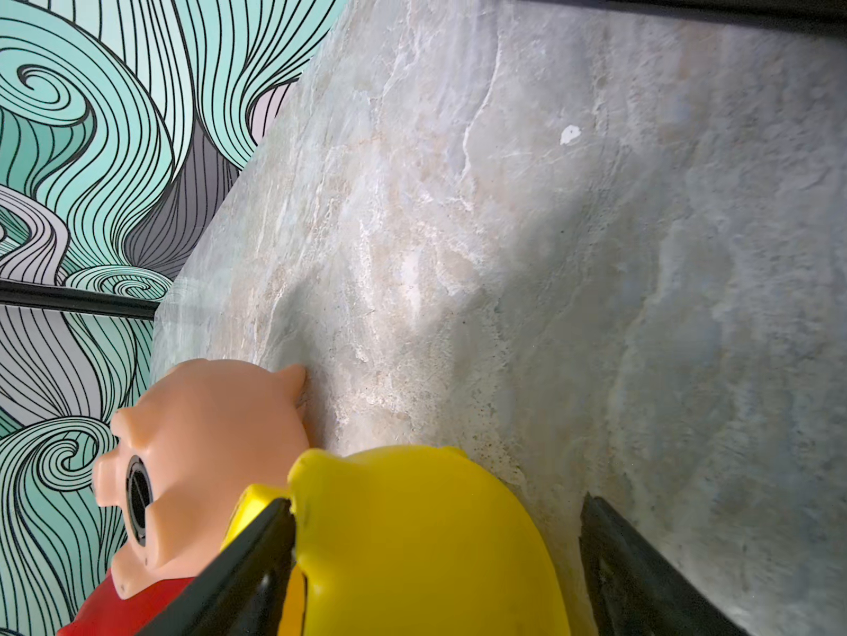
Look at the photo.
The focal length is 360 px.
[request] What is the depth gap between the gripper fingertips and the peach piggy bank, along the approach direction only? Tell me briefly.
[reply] The peach piggy bank: 79 millimeters.
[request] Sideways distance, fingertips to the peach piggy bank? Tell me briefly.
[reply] From here, 117 millimeters left.
